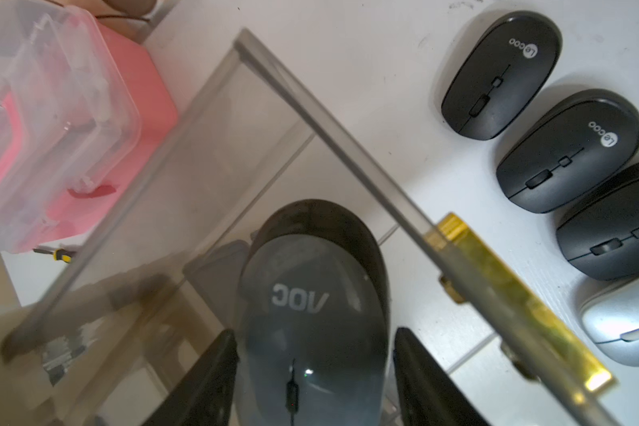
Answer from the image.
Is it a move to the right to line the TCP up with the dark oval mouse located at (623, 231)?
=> Yes
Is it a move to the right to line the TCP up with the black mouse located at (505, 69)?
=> Yes
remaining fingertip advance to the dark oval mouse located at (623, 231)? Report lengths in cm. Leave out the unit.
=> 9.9
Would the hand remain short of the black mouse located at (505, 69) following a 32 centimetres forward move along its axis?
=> No
